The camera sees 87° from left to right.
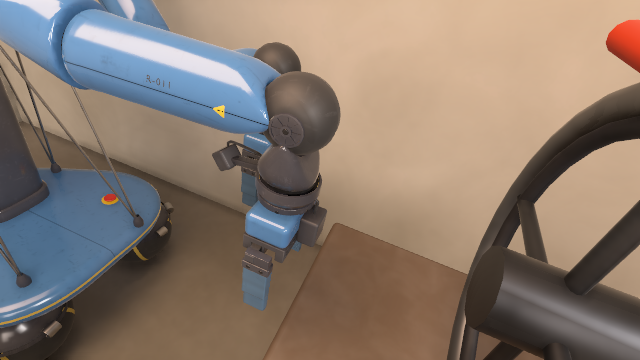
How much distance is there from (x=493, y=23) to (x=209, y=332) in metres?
1.16

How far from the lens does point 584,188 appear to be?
0.93 meters

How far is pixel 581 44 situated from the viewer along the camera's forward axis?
2.527 ft

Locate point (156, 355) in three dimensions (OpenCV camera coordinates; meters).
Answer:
(-0.468, 0.502, 0.976)

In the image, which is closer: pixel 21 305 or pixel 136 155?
pixel 21 305

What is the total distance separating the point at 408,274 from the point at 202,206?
1.10 m

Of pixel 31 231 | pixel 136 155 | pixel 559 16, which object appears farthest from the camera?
pixel 136 155

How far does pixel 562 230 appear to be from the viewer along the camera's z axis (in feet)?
3.32

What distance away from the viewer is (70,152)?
1.60 m

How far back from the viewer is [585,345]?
231 mm

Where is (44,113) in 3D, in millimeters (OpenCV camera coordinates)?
(-1309, -316, 1622)

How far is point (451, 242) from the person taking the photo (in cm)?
117.6

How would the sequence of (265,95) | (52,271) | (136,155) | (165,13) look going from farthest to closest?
(136,155) > (165,13) > (52,271) > (265,95)

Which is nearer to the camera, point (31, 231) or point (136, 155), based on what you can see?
point (31, 231)

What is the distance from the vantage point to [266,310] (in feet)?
3.76

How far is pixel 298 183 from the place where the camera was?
1.044 feet

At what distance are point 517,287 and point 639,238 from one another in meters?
0.08

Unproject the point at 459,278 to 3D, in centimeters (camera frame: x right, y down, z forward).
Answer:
(24.9, 17.6, 60.9)

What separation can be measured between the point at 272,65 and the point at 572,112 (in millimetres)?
784

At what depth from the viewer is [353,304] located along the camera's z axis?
0.53m

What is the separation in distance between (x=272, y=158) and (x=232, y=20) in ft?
2.95

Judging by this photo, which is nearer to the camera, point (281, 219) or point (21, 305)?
point (281, 219)

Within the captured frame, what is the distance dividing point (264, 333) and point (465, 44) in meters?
1.01
